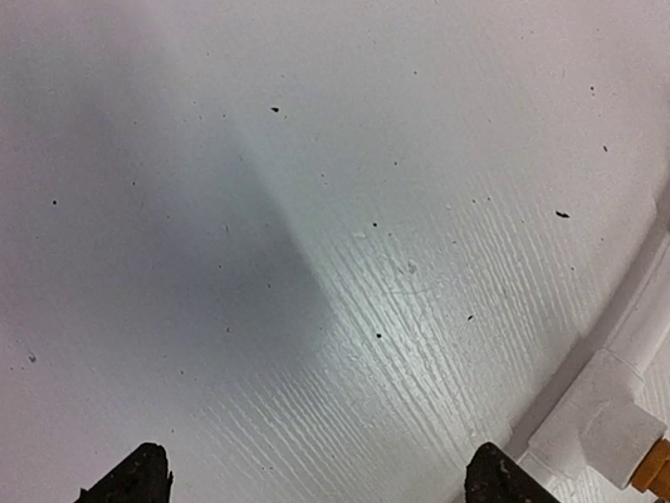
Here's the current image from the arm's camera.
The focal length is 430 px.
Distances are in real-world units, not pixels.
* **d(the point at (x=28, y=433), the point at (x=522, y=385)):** 0.247 meters
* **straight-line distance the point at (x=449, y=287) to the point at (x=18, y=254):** 0.190 meters
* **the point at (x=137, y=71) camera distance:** 0.151 meters
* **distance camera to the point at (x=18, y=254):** 0.150 meters
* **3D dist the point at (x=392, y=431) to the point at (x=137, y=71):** 0.193 meters
